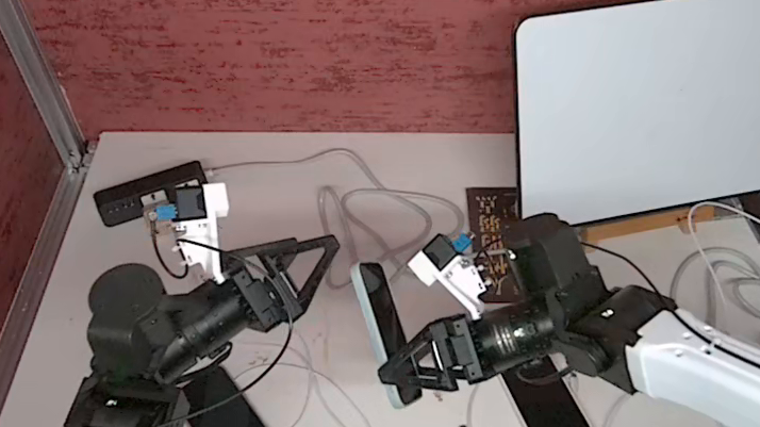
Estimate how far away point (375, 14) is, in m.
1.081
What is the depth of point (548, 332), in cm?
70.6
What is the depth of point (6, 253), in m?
1.088
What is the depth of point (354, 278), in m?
0.757
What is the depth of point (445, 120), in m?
1.236
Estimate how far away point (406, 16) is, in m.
1.083
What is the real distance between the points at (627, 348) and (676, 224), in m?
0.538
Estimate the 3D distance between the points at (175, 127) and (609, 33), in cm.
69.6
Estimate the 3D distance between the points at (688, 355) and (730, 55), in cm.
60.7
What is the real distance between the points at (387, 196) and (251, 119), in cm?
26.1
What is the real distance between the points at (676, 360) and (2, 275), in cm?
91.5
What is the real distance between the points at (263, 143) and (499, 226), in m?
0.408
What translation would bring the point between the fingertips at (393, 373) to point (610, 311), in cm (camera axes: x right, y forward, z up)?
18.4, -12.9, 7.8
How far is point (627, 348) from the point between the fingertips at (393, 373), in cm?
25.6
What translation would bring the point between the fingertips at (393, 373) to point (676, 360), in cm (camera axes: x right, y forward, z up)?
21.7, -19.5, 4.9
